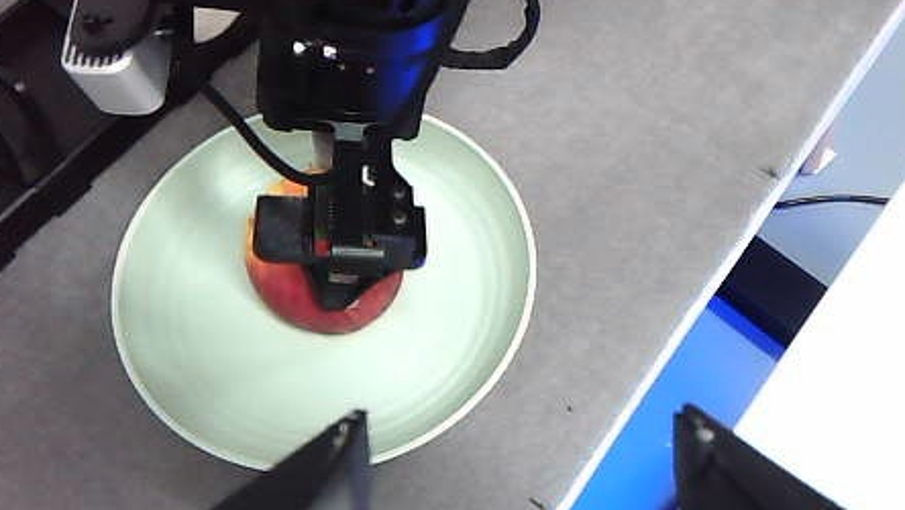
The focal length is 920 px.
the apple at [284, 286] L/R of the jaws: left
hand lateral shift for the plate at [247, 384] (cm): left by 13.2
TCP to the plate at [247, 384] along tool axis (cm): 28.5
the apple at [284, 286] along-axis offset from the gripper tips (cm): 26.5
